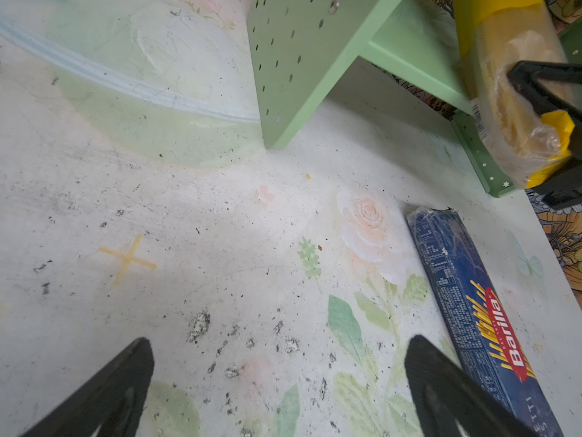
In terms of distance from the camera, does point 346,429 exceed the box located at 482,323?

no

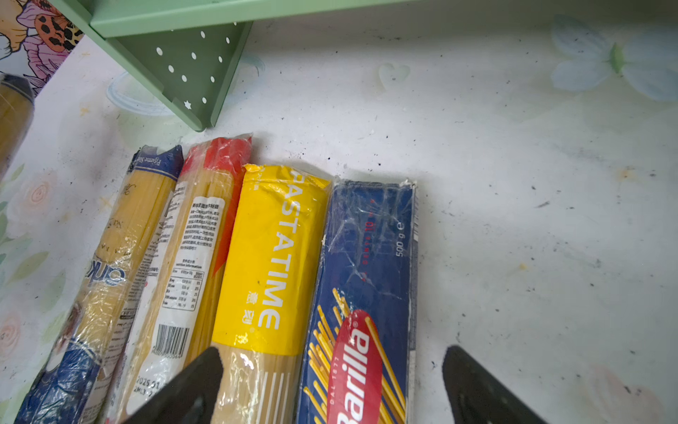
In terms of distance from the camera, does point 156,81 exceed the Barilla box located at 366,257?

yes

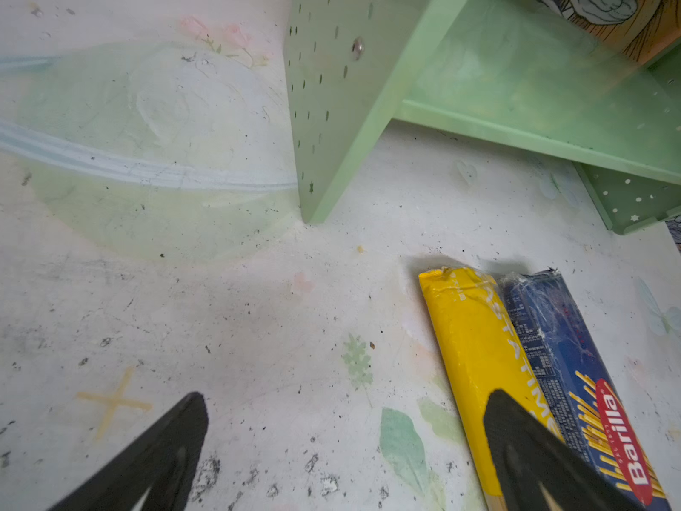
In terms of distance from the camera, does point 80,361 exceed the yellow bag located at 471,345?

no

